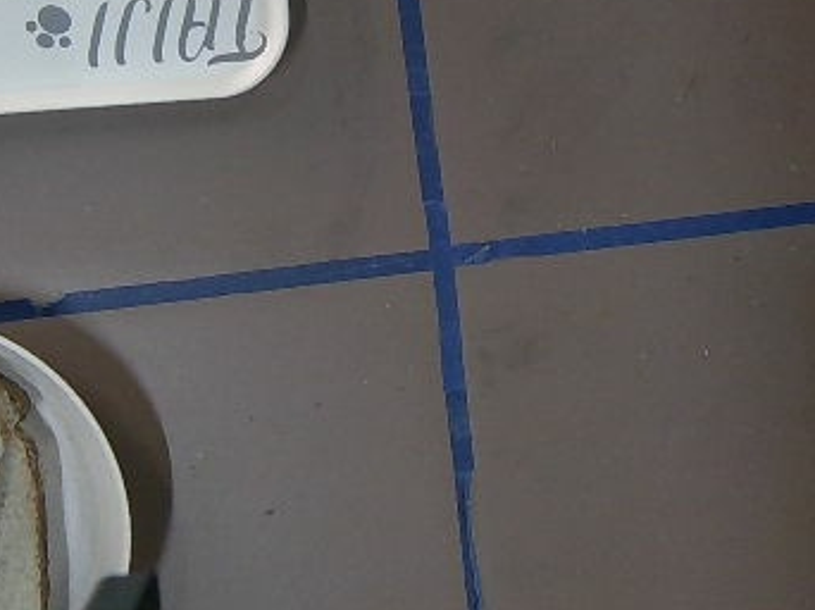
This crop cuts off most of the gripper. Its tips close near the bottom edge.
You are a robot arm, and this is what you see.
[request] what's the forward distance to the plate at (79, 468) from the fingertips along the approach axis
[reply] Estimated 0.34 metres.
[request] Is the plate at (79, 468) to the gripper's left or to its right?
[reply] Hmm, left.
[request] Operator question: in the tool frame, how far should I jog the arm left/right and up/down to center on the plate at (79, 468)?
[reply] Move 0.17 metres to the left and 0.11 metres down.
